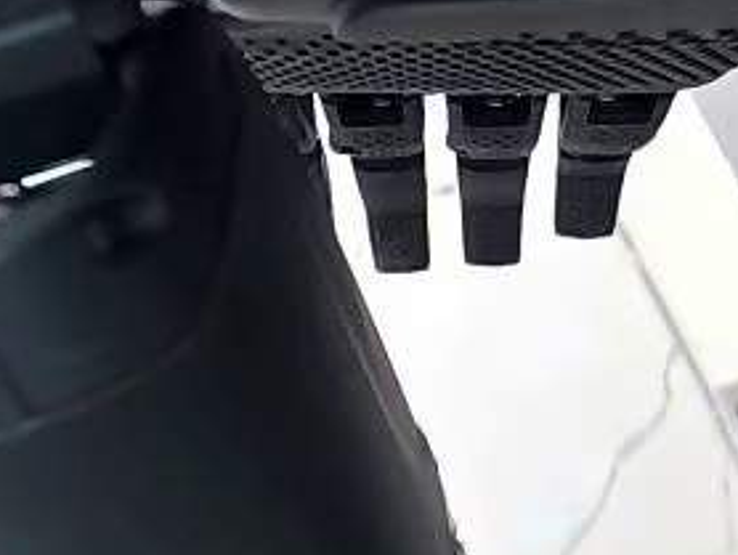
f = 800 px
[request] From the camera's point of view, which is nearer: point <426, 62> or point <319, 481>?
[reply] The closer one is point <319, 481>.
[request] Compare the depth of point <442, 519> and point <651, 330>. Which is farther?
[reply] That's point <651, 330>.
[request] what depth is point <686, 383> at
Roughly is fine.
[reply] 66 cm.
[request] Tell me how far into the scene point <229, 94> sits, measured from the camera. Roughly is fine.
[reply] Roughly 6 cm from the viewpoint.
